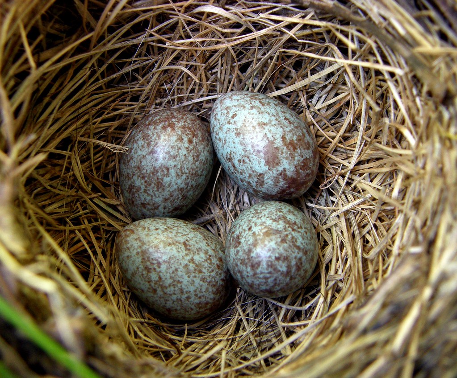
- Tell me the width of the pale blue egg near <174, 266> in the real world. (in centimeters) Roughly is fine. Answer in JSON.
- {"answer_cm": 2}
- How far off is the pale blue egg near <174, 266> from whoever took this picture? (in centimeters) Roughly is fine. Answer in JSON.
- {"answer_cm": 11}
